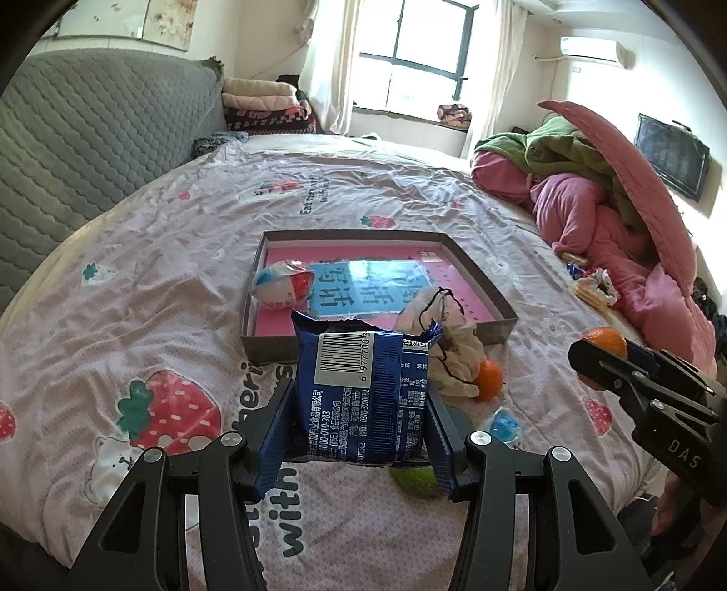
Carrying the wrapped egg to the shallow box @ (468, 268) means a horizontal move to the right in the frame.
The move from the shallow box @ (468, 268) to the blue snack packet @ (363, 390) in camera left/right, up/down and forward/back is 16.4cm left, 9.5cm down and 29.9cm back.
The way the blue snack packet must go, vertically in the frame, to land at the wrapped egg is up.
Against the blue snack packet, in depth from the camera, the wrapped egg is farther.
